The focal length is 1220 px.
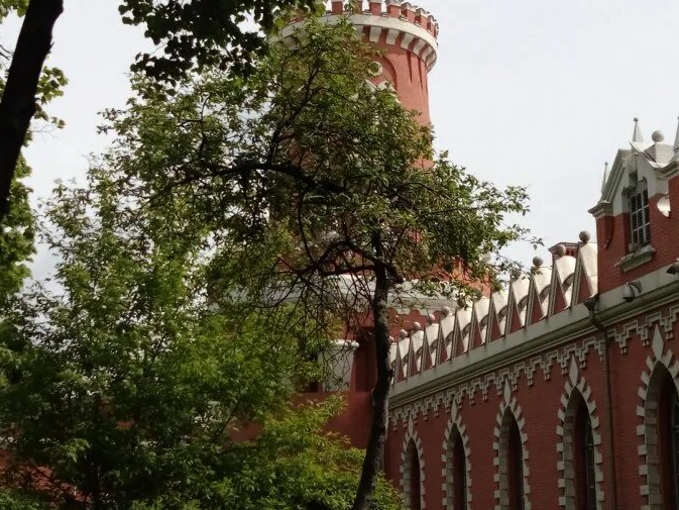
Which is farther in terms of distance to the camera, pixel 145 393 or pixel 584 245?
pixel 584 245

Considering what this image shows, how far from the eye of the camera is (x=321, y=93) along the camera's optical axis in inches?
695

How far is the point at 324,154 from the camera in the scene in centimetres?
1787

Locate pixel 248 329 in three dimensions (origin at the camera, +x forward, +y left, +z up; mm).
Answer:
(26286, 1950, -1594)

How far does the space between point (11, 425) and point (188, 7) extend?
1481 cm

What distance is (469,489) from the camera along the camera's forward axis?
3594 cm

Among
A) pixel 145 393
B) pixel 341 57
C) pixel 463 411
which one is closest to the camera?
pixel 341 57

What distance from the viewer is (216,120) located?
17.9 m

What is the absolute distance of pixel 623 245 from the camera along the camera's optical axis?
87.3 ft

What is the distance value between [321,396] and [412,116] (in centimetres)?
2289

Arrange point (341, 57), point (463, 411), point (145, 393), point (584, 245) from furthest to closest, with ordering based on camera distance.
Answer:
point (463, 411), point (584, 245), point (145, 393), point (341, 57)

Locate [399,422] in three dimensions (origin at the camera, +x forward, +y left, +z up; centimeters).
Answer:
(4301, -210, -586)

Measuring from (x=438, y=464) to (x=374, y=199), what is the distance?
73.8ft

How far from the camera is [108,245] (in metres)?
26.0

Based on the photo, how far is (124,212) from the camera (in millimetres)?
21651

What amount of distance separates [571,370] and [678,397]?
183 inches

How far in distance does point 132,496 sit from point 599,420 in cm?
1043

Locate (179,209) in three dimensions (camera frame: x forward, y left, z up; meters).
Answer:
(18.68, 2.46, 0.70)

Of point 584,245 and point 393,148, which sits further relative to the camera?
point 584,245

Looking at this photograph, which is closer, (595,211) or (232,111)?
(232,111)

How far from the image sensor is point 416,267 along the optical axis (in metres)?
18.5

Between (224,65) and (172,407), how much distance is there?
1228 cm

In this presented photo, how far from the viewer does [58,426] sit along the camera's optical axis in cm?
2474
